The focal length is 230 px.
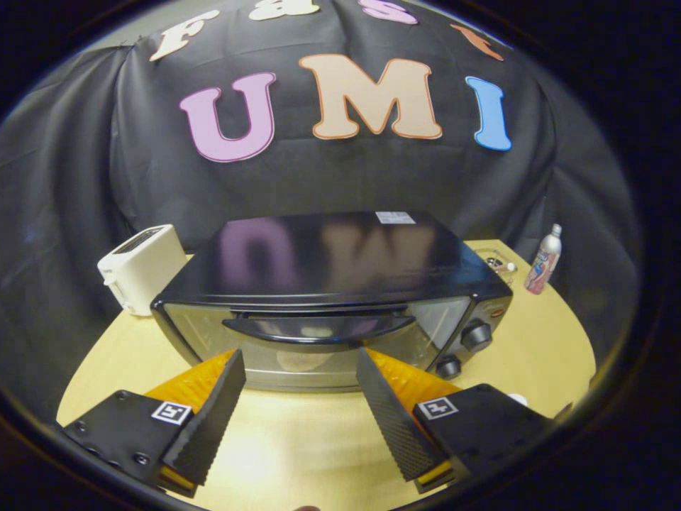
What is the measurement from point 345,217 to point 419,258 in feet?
0.462

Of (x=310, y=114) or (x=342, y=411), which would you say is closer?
(x=342, y=411)

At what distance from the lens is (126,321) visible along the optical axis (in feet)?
1.106

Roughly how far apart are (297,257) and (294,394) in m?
0.215

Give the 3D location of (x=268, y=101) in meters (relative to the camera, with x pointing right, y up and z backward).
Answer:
(-0.166, 0.470, -0.463)

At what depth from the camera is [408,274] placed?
0.191 meters

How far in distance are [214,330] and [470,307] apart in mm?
218

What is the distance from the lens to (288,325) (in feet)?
0.484

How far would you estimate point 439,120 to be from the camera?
497mm

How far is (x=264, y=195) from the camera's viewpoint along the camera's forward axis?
24.12 inches

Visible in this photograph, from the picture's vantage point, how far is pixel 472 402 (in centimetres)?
6.2

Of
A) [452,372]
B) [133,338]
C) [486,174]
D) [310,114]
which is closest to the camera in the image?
[452,372]

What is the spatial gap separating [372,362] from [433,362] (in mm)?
141

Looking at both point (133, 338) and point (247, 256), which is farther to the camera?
point (133, 338)

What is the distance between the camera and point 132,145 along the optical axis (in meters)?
0.454

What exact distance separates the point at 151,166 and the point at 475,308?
0.883m

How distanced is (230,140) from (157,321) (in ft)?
1.905

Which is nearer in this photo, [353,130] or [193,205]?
[353,130]

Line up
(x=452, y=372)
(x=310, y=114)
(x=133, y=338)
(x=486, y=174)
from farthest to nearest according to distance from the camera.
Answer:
(x=486, y=174), (x=310, y=114), (x=133, y=338), (x=452, y=372)

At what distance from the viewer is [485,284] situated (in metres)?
0.174

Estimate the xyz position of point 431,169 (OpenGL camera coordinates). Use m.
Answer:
(0.265, 0.274, -0.583)

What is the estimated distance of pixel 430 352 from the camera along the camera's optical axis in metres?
0.208

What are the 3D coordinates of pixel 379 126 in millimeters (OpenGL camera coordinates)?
(117, 382, -515)
